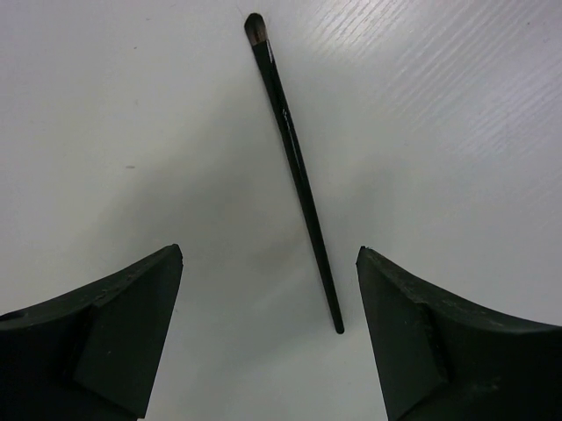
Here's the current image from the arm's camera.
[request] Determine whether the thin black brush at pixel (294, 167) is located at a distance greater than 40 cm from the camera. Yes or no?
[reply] No
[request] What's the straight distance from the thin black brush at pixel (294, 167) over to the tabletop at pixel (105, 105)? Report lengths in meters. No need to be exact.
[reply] About 0.10 m
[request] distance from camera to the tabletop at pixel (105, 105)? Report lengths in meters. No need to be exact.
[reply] About 0.17 m
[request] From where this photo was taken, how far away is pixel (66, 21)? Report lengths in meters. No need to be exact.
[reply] About 0.16 m
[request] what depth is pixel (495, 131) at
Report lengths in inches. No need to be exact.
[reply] About 6 in
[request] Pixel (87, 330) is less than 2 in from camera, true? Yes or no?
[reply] No
